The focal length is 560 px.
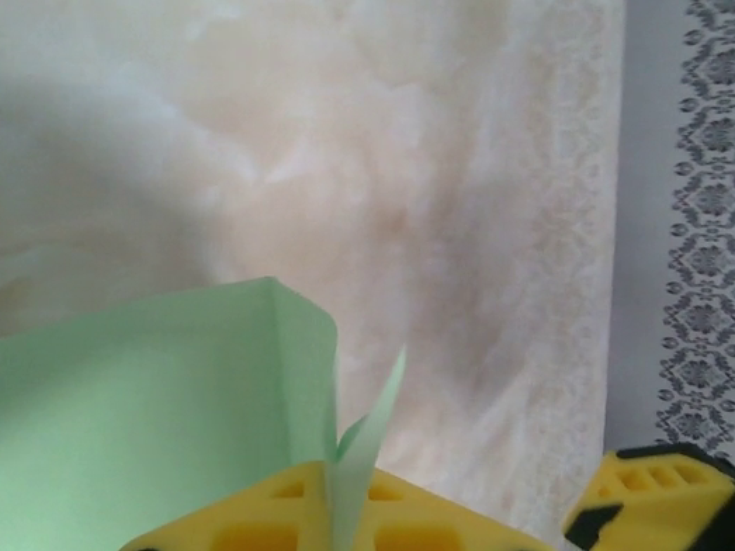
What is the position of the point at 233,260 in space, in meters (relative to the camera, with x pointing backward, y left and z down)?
(-0.138, 0.034, -0.004)

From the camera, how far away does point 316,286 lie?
0.17m

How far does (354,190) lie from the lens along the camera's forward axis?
17.9 centimetres

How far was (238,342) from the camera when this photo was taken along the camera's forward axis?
14.0cm

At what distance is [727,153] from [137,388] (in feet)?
1.91

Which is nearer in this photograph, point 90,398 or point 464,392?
point 90,398

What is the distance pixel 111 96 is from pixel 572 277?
1.198 ft

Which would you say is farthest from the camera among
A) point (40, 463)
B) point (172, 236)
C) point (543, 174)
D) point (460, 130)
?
point (543, 174)

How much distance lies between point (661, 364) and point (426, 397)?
0.47 meters

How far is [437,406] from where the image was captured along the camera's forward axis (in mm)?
242

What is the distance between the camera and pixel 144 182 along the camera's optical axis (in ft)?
0.38

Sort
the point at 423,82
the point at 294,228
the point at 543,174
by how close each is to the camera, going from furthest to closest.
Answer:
1. the point at 543,174
2. the point at 423,82
3. the point at 294,228

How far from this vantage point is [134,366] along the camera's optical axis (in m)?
0.12

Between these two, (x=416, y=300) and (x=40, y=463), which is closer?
(x=40, y=463)

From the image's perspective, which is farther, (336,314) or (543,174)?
(543,174)

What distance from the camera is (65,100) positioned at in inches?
3.94

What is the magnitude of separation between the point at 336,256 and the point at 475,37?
0.13m

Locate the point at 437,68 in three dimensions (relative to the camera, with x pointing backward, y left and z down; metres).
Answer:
(-0.219, -0.027, -0.080)

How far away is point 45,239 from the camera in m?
0.10

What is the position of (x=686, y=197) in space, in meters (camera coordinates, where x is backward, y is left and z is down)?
(-0.556, -0.310, -0.075)

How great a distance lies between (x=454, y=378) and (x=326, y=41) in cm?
15.7

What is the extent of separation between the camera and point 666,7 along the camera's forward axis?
53.5cm

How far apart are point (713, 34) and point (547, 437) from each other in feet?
1.32
